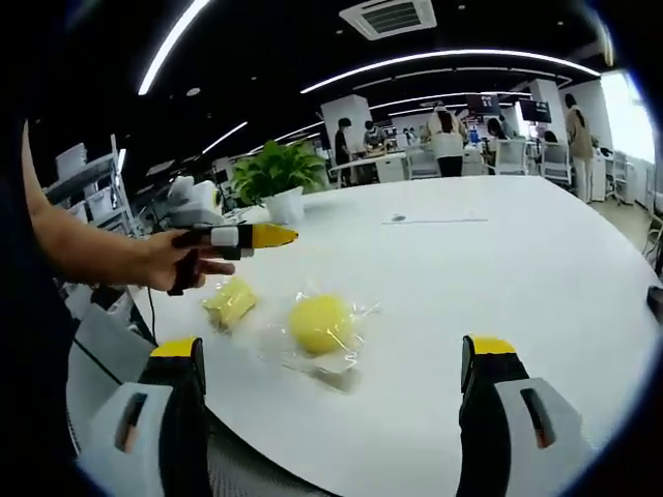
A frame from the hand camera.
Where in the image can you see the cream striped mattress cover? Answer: The camera can't see the cream striped mattress cover from here.
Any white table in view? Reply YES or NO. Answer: YES
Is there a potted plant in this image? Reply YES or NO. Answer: YES
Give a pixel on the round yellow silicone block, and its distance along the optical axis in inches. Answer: (320,321), 9.7 in
